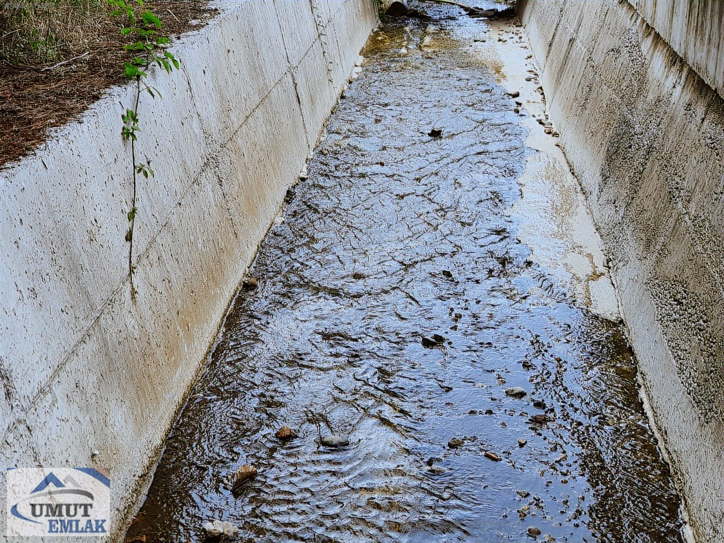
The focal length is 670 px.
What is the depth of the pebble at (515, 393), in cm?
388.9
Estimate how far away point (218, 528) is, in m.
3.01
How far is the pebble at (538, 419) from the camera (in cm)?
370.7
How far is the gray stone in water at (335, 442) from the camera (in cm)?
353.1
